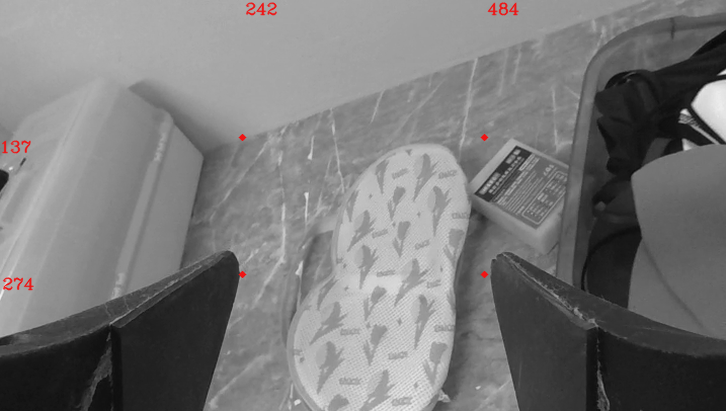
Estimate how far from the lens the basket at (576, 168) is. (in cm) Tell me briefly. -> 39.0 cm or so.
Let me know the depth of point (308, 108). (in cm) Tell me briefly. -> About 73.2 cm from the camera.
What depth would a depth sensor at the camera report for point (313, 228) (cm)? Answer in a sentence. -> Its depth is about 59.2 cm.
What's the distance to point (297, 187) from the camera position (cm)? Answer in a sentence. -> It's roughly 66.3 cm from the lens.
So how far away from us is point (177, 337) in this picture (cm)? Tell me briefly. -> 10.8 cm or so.
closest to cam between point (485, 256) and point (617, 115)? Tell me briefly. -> Looks like point (617, 115).
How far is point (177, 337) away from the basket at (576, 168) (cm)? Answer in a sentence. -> The distance is about 37.6 cm.
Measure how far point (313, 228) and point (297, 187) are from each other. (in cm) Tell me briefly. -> Close to 9.7 cm.
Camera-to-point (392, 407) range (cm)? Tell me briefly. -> 39.9 cm.
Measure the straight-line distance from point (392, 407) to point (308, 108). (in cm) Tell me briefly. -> Around 49.3 cm, point to point.
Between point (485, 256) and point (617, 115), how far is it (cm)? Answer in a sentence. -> I get 19.0 cm.
